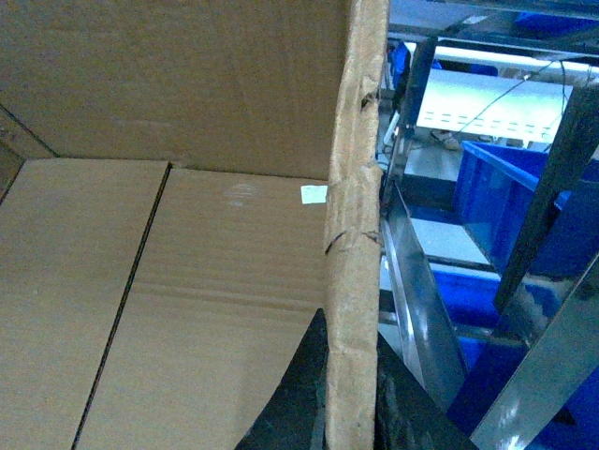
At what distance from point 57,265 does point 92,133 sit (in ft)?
0.343

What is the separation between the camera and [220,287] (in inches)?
10.55

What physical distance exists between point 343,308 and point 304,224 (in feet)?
0.712

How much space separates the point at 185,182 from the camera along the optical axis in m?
0.308

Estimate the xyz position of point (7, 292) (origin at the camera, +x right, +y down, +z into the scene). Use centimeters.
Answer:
(-21.5, 4.4, 26.9)

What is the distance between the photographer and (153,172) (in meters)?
0.309

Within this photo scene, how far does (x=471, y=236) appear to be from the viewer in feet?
2.759

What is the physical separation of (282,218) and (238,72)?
11.4 centimetres

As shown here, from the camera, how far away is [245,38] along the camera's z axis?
19.2cm

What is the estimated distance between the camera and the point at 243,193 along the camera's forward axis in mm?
302

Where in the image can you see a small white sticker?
(314,194)

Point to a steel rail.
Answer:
[421, 300]

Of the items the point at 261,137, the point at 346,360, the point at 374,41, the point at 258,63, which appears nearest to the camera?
the point at 346,360

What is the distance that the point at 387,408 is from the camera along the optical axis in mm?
65

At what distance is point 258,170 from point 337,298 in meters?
0.242

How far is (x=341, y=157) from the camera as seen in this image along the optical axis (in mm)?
87

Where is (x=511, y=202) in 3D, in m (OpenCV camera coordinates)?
(0.359, -0.052, 0.643)

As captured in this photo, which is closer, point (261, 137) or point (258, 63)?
point (258, 63)

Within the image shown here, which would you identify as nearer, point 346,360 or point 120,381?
point 346,360
